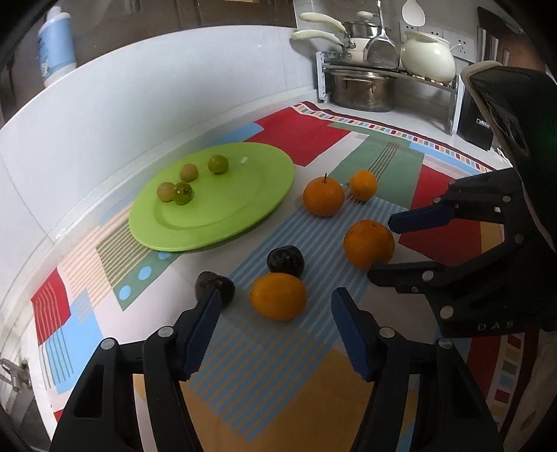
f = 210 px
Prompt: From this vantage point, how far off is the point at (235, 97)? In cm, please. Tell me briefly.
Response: About 35.4 centimeters from the camera.

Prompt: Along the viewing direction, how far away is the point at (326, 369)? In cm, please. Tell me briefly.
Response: It's roughly 11.4 centimeters from the lens.

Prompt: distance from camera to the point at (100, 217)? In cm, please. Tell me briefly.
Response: That's 23.6 centimeters.

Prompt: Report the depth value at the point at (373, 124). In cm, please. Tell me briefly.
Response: 38.8 centimeters from the camera.

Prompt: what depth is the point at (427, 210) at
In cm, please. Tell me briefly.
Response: It's about 13.0 centimeters away.

